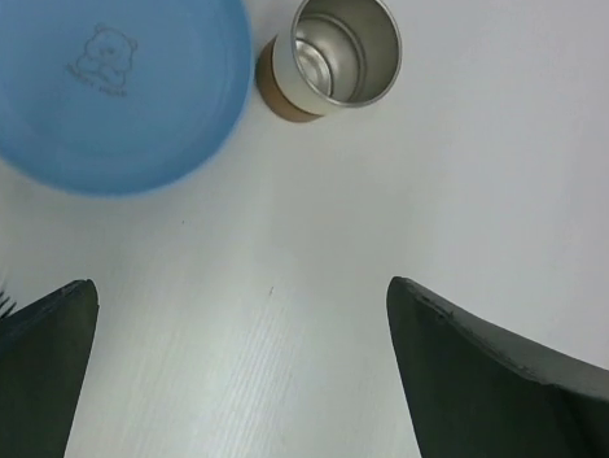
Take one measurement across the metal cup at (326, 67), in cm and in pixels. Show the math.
True size: about 9.9 cm
Edge pixels: (285, 118), (381, 2)
Size in pixels = sqrt((381 - 285)^2 + (118 - 2)^2) = 151 px
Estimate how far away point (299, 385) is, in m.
0.392
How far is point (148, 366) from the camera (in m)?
0.356
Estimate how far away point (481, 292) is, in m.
0.445
